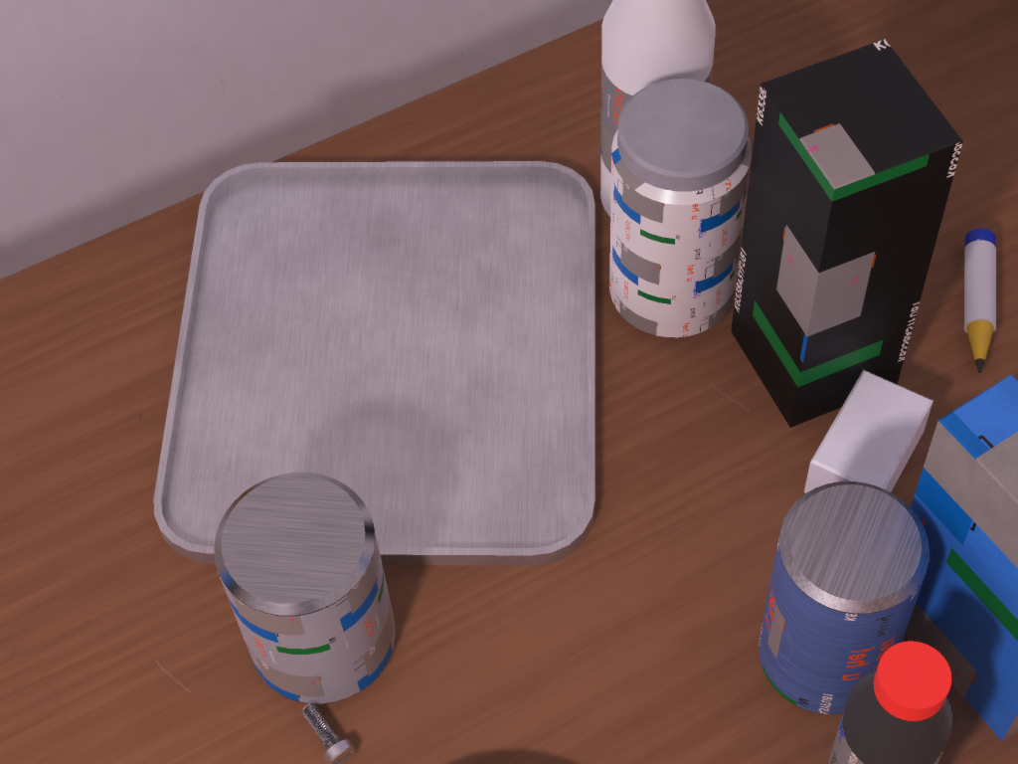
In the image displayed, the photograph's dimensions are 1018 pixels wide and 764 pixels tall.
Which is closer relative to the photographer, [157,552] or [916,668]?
[916,668]

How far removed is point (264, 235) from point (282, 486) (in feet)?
0.85

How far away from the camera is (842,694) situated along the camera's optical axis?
2.739 ft

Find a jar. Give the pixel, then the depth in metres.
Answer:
(677,206), 0.880 metres

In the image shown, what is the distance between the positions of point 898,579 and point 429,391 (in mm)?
306

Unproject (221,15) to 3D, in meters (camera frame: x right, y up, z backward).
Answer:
(-0.205, 0.262, -1.249)

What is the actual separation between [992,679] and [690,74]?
343mm

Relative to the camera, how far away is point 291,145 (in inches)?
54.73

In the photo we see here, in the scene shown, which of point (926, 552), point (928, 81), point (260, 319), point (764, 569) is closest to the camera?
point (926, 552)

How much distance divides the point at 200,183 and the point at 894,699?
819 mm

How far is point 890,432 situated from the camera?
0.91m

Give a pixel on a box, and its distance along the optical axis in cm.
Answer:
(839, 226), 80.5 cm

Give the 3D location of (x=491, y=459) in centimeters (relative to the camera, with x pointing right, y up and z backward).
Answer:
(-0.9, -4.1, -94.3)

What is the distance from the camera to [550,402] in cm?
96.1

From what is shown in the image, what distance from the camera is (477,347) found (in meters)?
0.98

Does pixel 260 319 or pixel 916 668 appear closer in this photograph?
pixel 916 668

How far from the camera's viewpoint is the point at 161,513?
0.92 metres

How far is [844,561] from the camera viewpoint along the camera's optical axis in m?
0.77

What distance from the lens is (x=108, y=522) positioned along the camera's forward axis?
93.4 cm
